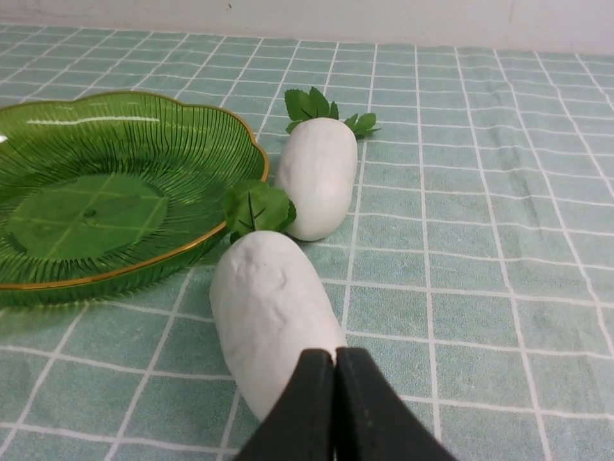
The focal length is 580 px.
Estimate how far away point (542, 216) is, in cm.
41.2
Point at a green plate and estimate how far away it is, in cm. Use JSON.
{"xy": [57, 203], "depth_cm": 41.8}
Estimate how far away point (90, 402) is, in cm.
27.8
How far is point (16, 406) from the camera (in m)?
0.275
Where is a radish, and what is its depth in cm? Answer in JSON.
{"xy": [318, 155], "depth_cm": 38.4}
